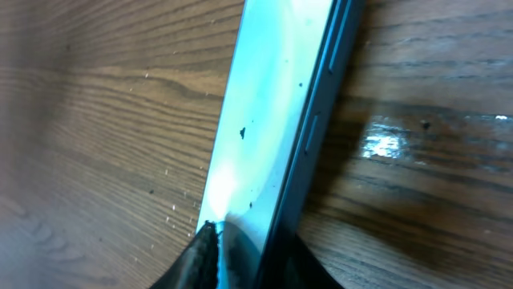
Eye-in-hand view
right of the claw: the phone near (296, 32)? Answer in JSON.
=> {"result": true}
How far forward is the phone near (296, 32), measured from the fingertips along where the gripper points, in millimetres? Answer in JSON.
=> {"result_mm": 13}
